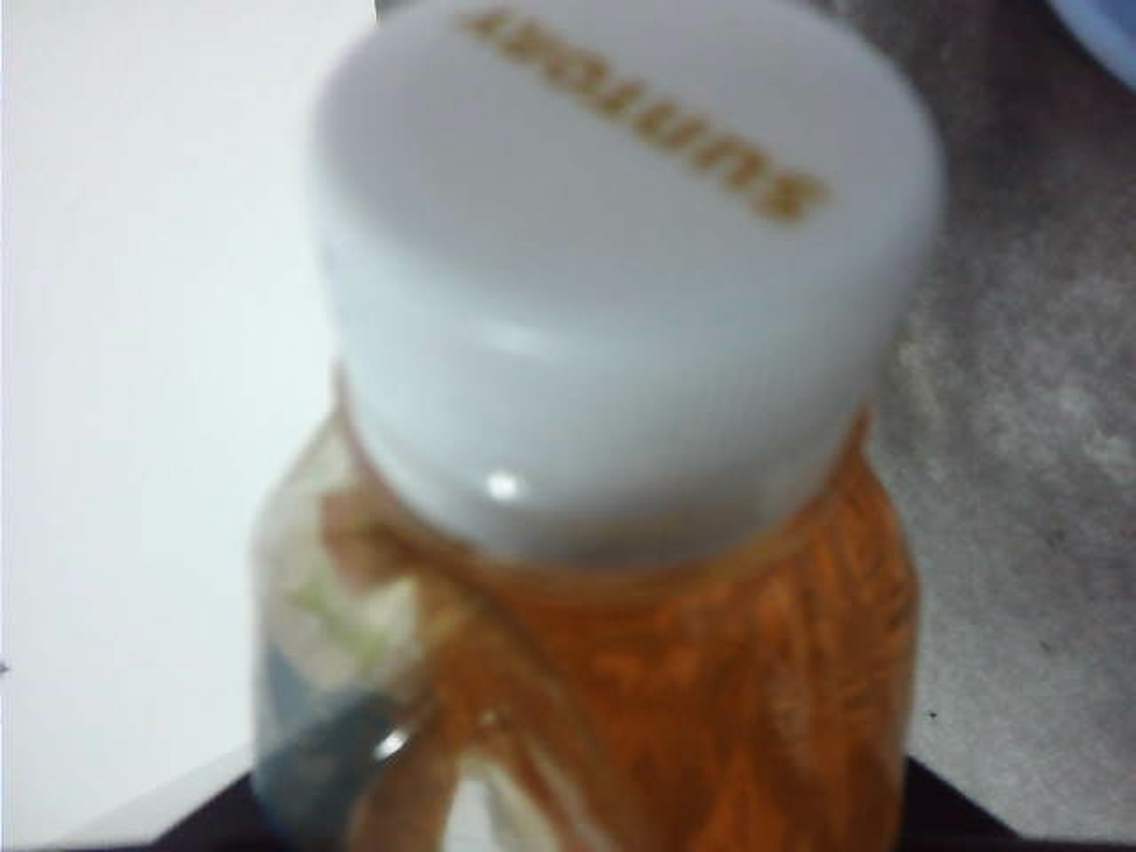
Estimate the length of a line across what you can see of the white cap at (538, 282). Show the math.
True span: about 18.1 cm
Opposite edges: (331, 282), (911, 282)
Span in pixels = 911 - 331 = 580 px
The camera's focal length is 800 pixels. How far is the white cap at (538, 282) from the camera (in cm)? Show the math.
Distance from the camera = focal length * true span / span in pixels = 800 * 18.1 / 580 = 25.0 cm
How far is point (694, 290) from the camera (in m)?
0.26
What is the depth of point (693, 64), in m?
0.23
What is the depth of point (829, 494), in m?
0.28
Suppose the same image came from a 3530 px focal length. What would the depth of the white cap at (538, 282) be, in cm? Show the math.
Distance from the camera = focal length * true span / span in pixels = 3530 * 18.1 / 580 = 110.2 cm
